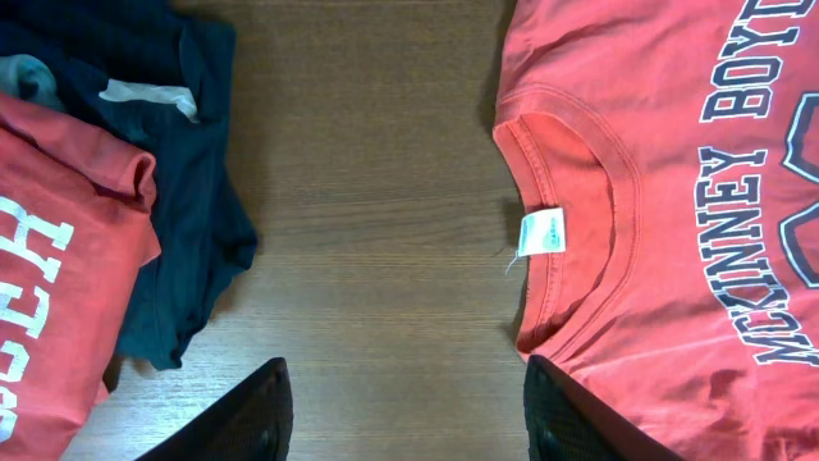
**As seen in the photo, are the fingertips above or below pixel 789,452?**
Above.

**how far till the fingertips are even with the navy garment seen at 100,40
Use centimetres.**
22.7 cm.

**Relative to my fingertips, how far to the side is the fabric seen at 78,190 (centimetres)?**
18.4 cm to the left.

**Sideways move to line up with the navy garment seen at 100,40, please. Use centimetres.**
20.4 cm to the left.

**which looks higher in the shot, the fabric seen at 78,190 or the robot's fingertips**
The fabric seen at 78,190.

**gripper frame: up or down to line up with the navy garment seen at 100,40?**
Up.

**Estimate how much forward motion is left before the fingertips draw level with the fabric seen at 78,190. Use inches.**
5.6 in.

